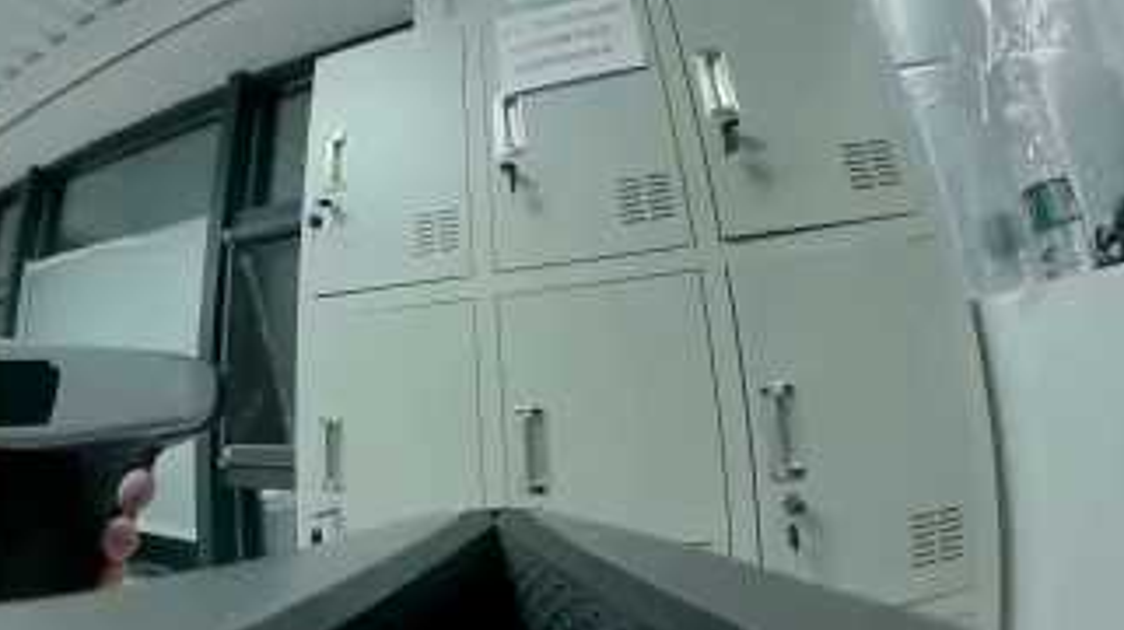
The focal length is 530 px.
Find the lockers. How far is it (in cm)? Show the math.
Pixel: (621, 327)
Opposite edges: (505, 423), (718, 410)
Size in pixels = √((718 − 505)² + (423 − 410)²) = 213 px
Physical size ≈ 25.7 cm
Depth = focal length × physical size ÷ size in pixels = 530 × 25.7 ÷ 213 = 63.9 cm
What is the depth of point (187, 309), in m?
1.90
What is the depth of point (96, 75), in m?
1.92
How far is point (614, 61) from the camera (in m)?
0.72
